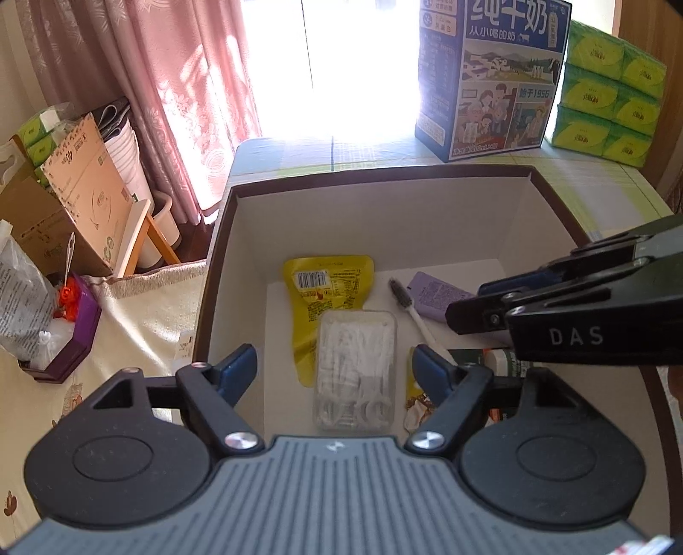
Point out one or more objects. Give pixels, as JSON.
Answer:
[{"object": "clear plastic case", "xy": [354, 369]}]

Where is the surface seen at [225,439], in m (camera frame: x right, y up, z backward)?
(-0.025, -0.036, -0.061)

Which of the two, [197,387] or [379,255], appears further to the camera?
[379,255]

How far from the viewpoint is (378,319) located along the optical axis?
241 mm

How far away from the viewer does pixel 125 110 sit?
88.8cm

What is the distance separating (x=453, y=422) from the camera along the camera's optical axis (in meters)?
0.067

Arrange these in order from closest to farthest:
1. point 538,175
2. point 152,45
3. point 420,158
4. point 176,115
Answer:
point 538,175 < point 420,158 < point 152,45 < point 176,115

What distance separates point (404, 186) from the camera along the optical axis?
0.732 ft

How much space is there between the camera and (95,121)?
804 millimetres

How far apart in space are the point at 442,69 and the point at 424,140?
0.128m

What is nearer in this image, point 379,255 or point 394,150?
point 379,255

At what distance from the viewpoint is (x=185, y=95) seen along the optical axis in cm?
104.1

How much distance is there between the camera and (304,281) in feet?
0.868

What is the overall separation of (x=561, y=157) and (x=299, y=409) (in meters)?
0.553

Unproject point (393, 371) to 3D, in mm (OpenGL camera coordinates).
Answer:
(41, -70, -227)

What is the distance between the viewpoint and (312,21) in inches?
39.33

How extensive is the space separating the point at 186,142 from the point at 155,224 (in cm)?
39.1

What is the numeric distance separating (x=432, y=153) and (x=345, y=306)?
29.4cm
